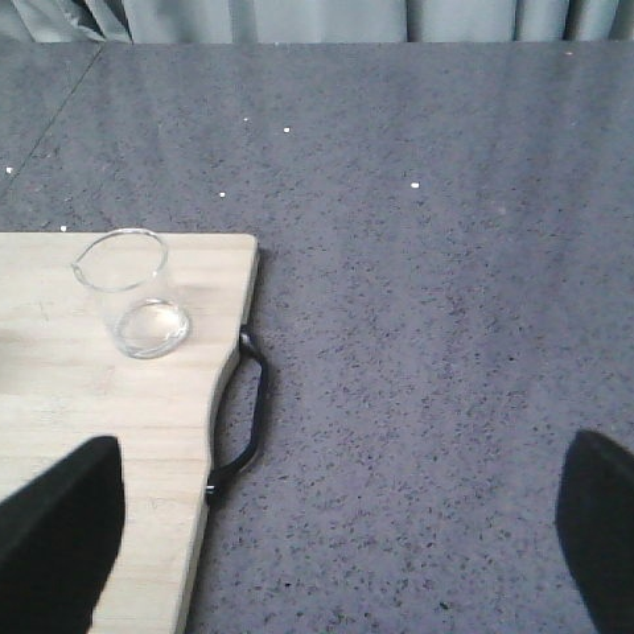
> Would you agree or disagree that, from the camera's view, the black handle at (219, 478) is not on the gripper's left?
Disagree.
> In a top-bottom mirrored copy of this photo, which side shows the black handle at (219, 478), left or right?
Left.
